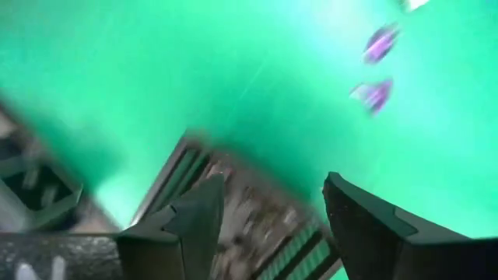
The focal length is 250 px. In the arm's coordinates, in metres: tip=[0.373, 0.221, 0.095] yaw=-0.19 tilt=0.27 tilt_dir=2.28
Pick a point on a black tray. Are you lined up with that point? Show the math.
Black tray: pixel (242, 214)
Spot straight below the gripper: (289, 147)
Error right in the image ≈ -0.035 m
Error up in the image ≈ -0.053 m
Image right, in the arm's axes = (cos(yaw), sin(yaw)) = (cos(-0.19), sin(-0.19)) = (0.982, -0.189)
Image up, in the arm's axes = (-sin(yaw), cos(yaw)) = (0.189, 0.982)
Move = error right × image right + error up × image up = -0.035 × (0.982, -0.189) + (-0.053) × (0.189, 0.982) = (-0.044, -0.045) m
Target = tip + move = (0.373, 0.221) + (-0.044, -0.045) = (0.329, 0.176) m
Length of the move = √((-0.044)² + (-0.045)²) = 0.063 m
Lined up (within 0.02 m)? 0.063 ≥ 0.02, so no
